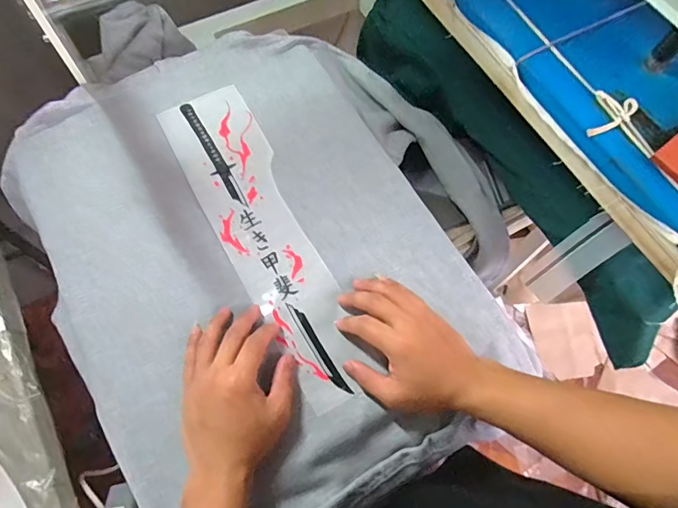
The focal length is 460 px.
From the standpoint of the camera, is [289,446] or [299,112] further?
[299,112]

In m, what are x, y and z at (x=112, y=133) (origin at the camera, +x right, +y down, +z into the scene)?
(-0.284, -0.151, 0.576)

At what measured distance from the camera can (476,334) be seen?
0.49m

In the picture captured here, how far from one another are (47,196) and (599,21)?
2.172 feet

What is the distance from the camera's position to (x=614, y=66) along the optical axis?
1.725 ft

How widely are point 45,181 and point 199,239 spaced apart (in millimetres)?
203

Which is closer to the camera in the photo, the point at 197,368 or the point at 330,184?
the point at 197,368

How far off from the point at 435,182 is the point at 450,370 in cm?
32.0

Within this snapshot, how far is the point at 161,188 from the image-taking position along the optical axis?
55.1cm

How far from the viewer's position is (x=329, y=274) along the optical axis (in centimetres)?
51.1

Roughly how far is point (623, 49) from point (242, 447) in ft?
1.87

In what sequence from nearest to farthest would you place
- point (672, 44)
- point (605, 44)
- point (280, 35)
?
point (672, 44)
point (605, 44)
point (280, 35)

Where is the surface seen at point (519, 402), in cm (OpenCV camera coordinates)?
(15.7, 12.9, 40.0)

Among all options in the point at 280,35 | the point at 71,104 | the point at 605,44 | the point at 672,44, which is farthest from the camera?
the point at 280,35

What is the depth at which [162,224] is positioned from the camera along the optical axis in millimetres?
533

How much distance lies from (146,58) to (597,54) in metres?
0.63

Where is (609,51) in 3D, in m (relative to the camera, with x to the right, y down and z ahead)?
(0.307, -0.229, 0.520)

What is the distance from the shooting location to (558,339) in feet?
4.45

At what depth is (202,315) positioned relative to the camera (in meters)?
0.49

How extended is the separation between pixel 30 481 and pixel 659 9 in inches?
33.54

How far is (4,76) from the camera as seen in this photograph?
2.664 ft

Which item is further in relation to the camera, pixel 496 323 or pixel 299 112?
pixel 299 112

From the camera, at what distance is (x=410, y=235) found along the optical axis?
0.53 meters
